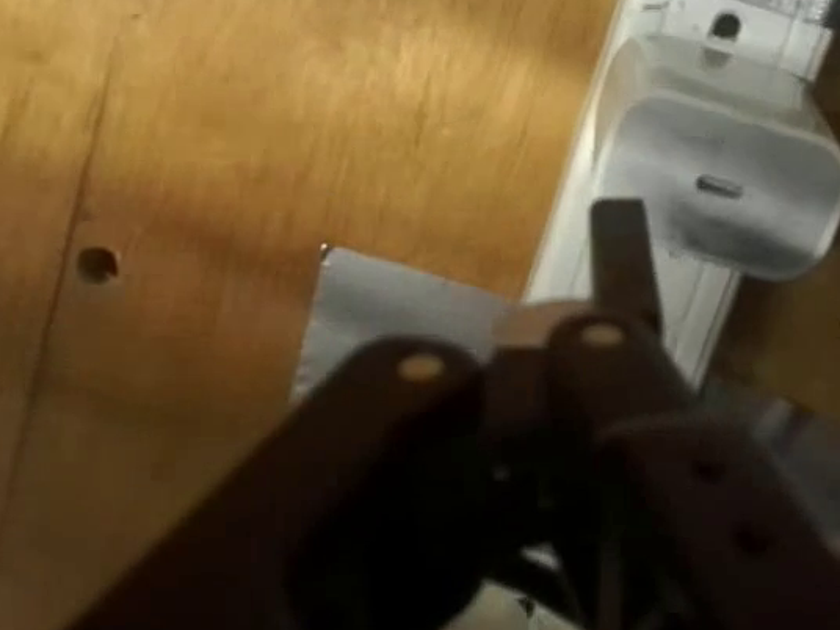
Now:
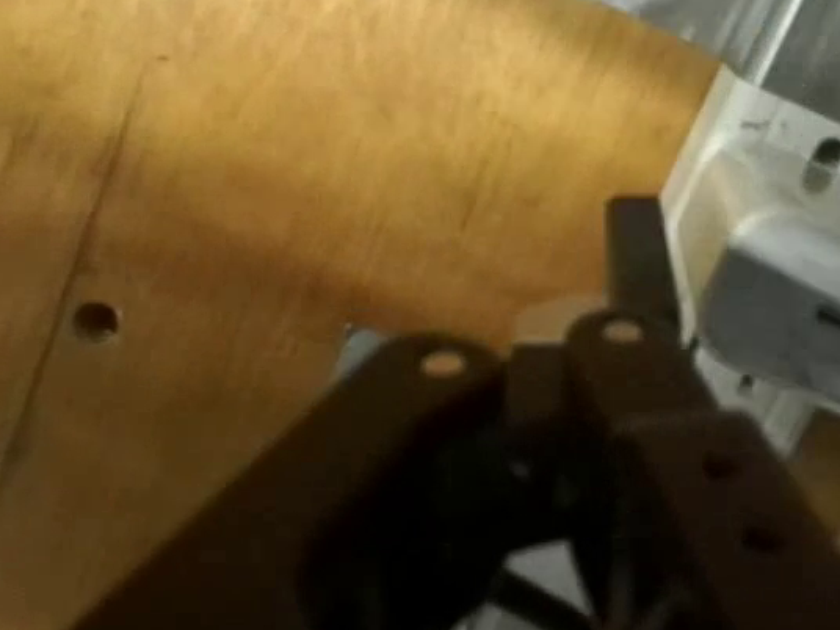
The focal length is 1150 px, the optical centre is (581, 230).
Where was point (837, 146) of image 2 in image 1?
[732, 20]
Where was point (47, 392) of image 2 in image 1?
[61, 337]
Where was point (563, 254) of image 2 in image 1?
[510, 159]
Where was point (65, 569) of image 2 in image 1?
[92, 505]
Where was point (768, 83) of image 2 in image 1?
out of view
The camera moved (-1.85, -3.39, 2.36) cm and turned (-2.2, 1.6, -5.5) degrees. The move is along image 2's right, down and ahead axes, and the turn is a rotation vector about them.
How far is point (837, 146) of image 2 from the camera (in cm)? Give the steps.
Same point in image 1: (732, 20)
Lens distortion: small
Without the rotation = (732, 20) rotated by (2.2, -1.6, 5.5) degrees = (722, -11)
Disparity in y = -11 - 146 = -157 px
Pixels from centre = -11 - 230 = -241 px
Depth = (focal length · move down - pixels from centre · move ahead) / disparity = (1150 · (-3.39) - (-241) · 2.36) / (-157) = (-3898.5 - (-568.76)) / (-157) = -3329.74 / (-157) = 21.2 cm
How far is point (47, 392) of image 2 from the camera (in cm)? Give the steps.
Same point in image 1: (61, 337)
Lens distortion: small
Without the rotation = (61, 337) rotated by (2.2, -1.6, 5.5) degrees = (17, 241)
Disparity in y = 241 - 392 = -151 px
Pixels from centre = 241 - 230 = 11 px
Depth = (focal length · move down - pixels from centre · move ahead) / disparity = (1150 · (-3.39) - 11 · 2.36) / (-151) = (-3898.5 - 25.96) / (-151) = -3924.46 / (-151) = 26.0 cm
